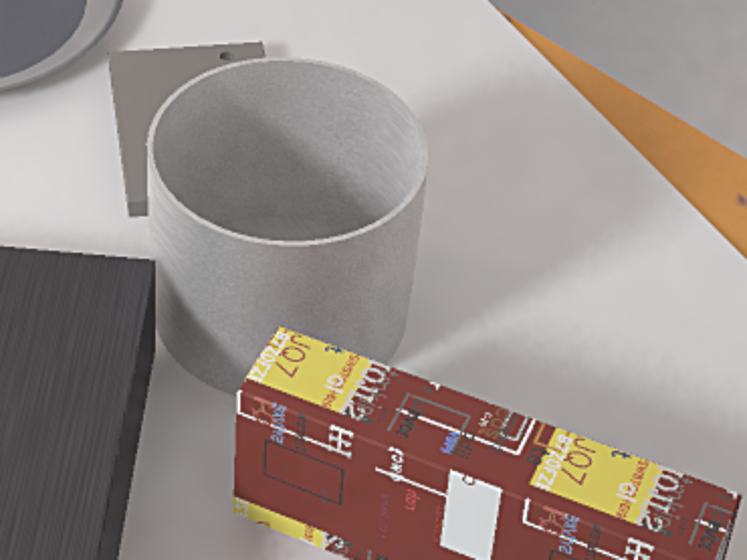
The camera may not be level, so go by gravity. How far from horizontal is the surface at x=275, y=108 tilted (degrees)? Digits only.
89
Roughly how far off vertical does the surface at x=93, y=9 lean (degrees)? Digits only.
63
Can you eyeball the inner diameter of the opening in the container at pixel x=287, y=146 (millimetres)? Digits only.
100
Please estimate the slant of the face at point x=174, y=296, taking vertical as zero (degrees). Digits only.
2
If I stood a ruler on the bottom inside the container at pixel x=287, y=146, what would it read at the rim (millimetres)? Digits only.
82
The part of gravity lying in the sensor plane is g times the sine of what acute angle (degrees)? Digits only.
45
